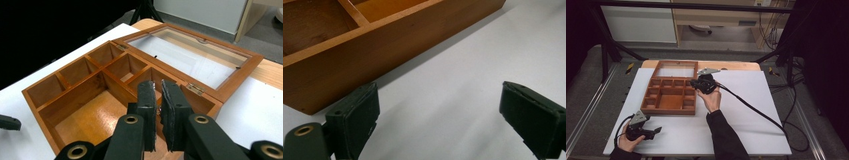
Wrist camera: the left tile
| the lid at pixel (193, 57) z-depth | 0.36 metres |
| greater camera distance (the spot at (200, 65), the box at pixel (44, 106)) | the spot at (200, 65) |
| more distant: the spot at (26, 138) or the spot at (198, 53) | the spot at (198, 53) |
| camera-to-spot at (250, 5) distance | 1.14 metres |
